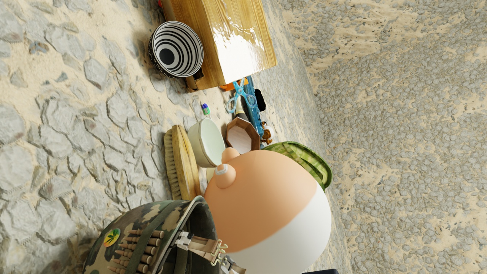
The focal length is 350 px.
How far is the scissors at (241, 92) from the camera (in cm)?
109.1
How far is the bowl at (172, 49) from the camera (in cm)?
76.6
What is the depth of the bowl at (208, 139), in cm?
79.6
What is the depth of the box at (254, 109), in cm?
122.5
